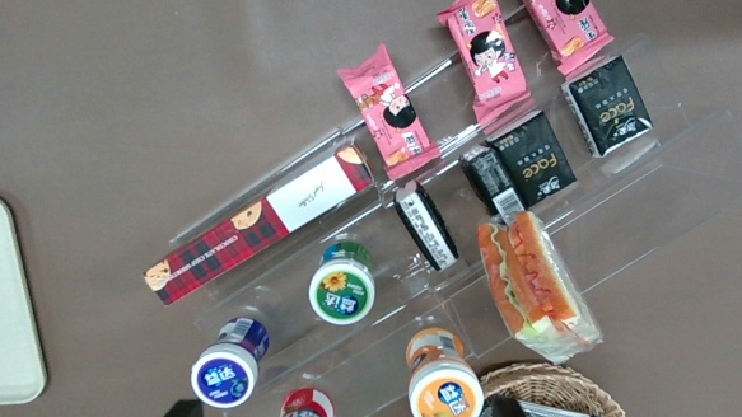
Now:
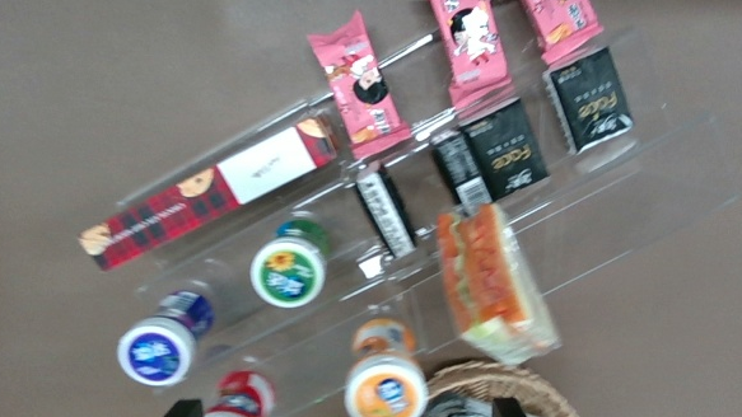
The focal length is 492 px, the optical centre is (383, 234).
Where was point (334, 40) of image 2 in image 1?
[362, 72]
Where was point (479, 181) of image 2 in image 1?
[511, 191]
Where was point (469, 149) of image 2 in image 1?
[499, 162]
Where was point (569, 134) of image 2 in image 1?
[591, 139]
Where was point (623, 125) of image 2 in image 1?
[642, 126]
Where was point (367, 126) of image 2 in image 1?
[399, 149]
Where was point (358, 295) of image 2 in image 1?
[406, 308]
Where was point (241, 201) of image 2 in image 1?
[289, 229]
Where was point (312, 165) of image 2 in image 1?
[353, 190]
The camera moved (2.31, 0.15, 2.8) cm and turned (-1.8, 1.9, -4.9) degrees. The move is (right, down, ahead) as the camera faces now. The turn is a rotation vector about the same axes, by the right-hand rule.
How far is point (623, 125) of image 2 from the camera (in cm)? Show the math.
Same point in image 1: (642, 126)
Lens distortion: small
Corrected for the turn = (642, 126) rotated by (1.8, -1.9, 4.9) degrees = (632, 133)
Parallax in x = 632 - 623 = 9 px, too small to triangulate
Depth by eye ≈ 41.4 cm
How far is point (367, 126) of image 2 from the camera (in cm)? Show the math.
Same point in image 1: (399, 149)
Lens distortion: small
Corrected for the turn = (399, 149) rotated by (1.8, -1.9, 4.9) degrees = (391, 134)
Parallax in x = 391 - 367 = 24 px
Pixels from centre = 391 - 383 = 8 px
Depth = (focal length * move right - pixels from centre * move ahead) / parallax = (492 * 2.31 - 8 * 2.8) / 24 = (1136.52 - 22.4) / 24 = 1114.12 / 24 = 46.4 cm
